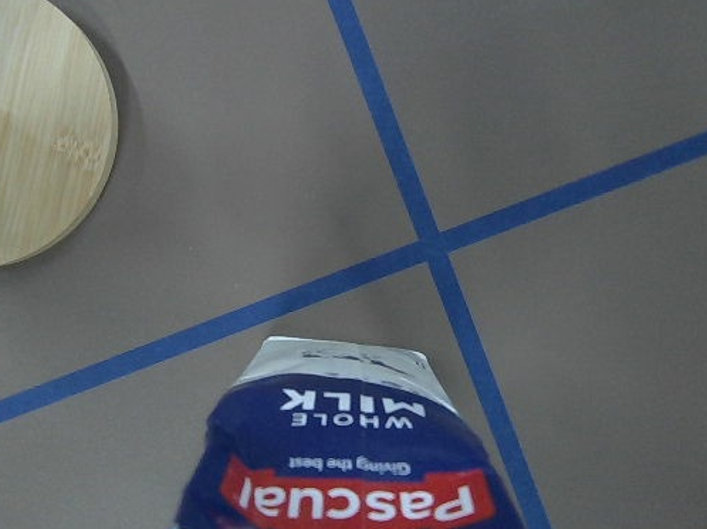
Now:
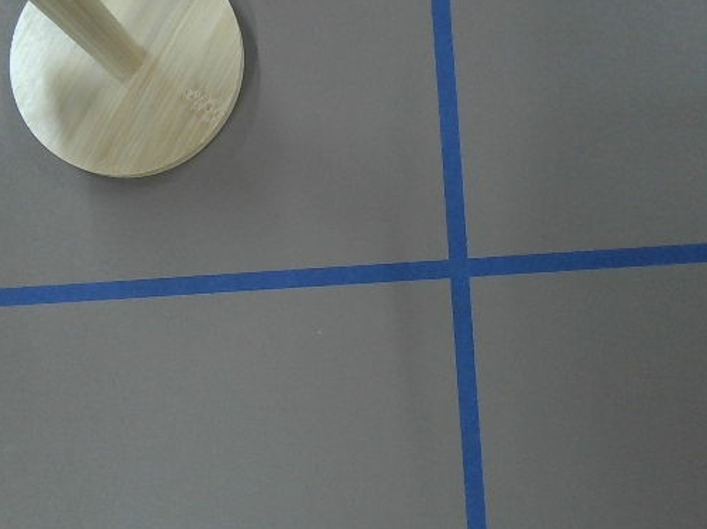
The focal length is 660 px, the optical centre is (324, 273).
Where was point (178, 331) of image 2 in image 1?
[137, 417]
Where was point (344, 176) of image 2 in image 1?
[270, 182]
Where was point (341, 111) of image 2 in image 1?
[243, 108]
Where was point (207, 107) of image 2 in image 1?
[86, 151]
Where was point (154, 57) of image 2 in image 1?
[4, 112]
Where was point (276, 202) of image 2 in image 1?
[202, 235]
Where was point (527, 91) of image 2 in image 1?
[448, 21]
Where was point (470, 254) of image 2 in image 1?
[441, 227]
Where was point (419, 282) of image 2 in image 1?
[393, 277]
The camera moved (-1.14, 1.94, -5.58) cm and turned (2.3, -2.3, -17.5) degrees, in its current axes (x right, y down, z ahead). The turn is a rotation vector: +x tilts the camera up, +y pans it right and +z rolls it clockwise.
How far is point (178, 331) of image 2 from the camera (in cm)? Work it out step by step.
In image 1: (137, 417)
Lens distortion: small
Without the rotation = (137, 417) rotated by (-2.3, 2.3, 17.5) degrees = (125, 384)
Parallax in x = 125 − 178 = -53 px
Pixels from centre = 125 − 324 = -199 px
Depth = (focal length × move right − pixels from centre × move ahead) ÷ parallax = (660 × (-1.14) − (-199) × (-5.58)) ÷ (-53) = (-752.4 − 1110.42) ÷ (-53) = -1862.82 ÷ (-53) = 35.1 cm
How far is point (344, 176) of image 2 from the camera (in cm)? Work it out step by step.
In image 1: (270, 182)
Lens distortion: small
Without the rotation = (270, 182) rotated by (-2.3, 2.3, 17.5) degrees = (322, 201)
Parallax in y = 201 − 176 = 25 px
Pixels from centre = 201 − 273 = -72 px
Depth = (focal length × move down − pixels from centre × move ahead) ÷ parallax = (660 × 1.94 − (-72) × (-5.58)) ÷ 25 = (1280.4 − 401.76) ÷ 25 = 878.64 ÷ 25 = 35.1 cm
